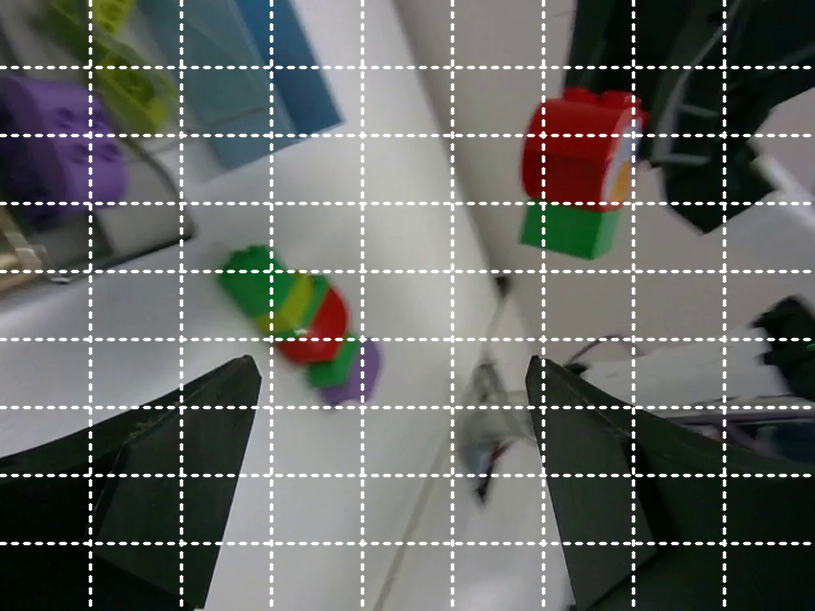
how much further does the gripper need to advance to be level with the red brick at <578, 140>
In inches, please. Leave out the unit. 2.9
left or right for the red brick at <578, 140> right
